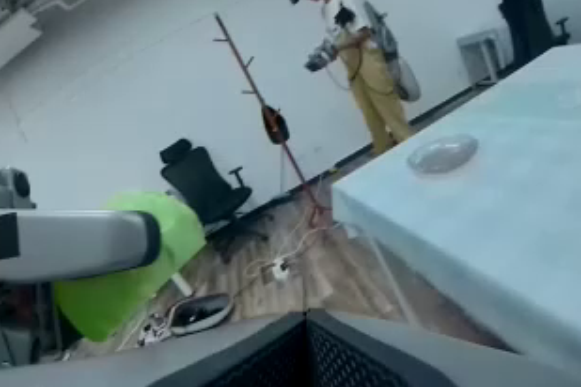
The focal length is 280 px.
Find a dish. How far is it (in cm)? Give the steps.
Location: (444, 154)
Edge pixels: (411, 166), (479, 143)
Apparent size = √((479 - 411)² + (166 - 143)²) = 72 px
Physical size ≈ 17.2 cm
Depth = focal length × physical size / apparent size = 280 × 17.2 / 72 = 66.9 cm
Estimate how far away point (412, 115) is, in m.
3.575
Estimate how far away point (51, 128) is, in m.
2.580
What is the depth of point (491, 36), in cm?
318.4
